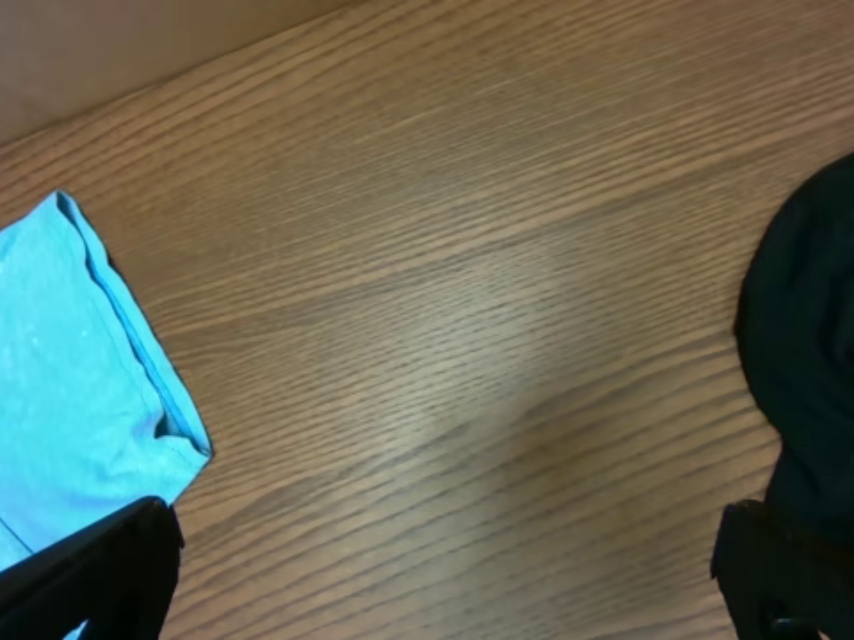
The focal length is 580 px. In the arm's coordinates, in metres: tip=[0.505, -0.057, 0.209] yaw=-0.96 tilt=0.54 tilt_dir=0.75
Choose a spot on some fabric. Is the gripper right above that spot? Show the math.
Fabric: at (43, 425)
Where the gripper would land: (481, 425)
Offset right in the image ≈ -0.255 m
Offset up in the image ≈ -0.005 m
Image right, in the arm's axes = (cos(yaw), sin(yaw)) = (cos(-0.96), sin(-0.96)) = (0.574, -0.819)
Image up, in the arm's axes = (-sin(yaw), cos(yaw)) = (0.819, 0.574)
Move = offset right · image right + offset up · image up = -0.255 · (0.574, -0.819) + (-0.005) · (0.819, 0.574) = (-0.150, 0.206) m
Goal = tip + move = (0.505, -0.057) + (-0.150, 0.206) = (0.355, 0.149) m
Length of the move = √((-0.150)² + 0.206²) = 0.255 m
Lined up (within 0.02 m)? 0.255 ≥ 0.02, so no
